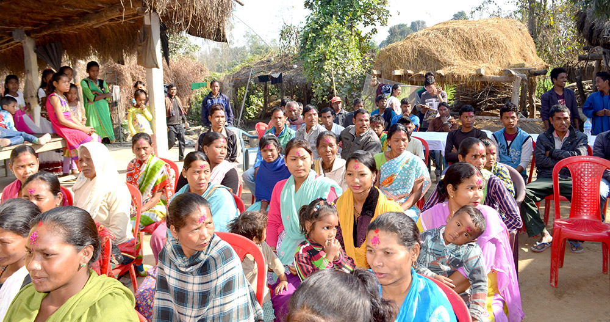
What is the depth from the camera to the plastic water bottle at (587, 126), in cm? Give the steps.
Edge pixels: (587, 118), (587, 136)
Real size across the line of sight: about 28.2 cm
Size in pixels = 136 - 118 = 18 px
Focal length: about 430 px
Distance from the camera = focal length * real size / size in pixels = 430 * 28.2 / 18 = 673.7 cm
